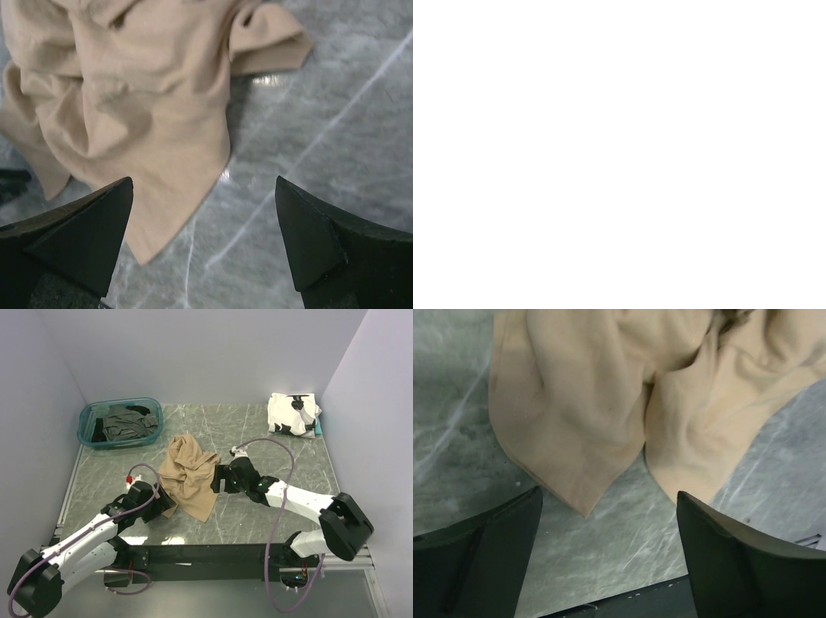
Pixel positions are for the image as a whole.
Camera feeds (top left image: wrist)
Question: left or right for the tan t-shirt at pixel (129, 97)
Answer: Left

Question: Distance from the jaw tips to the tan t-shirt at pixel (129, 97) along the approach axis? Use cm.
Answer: 7.4 centimetres

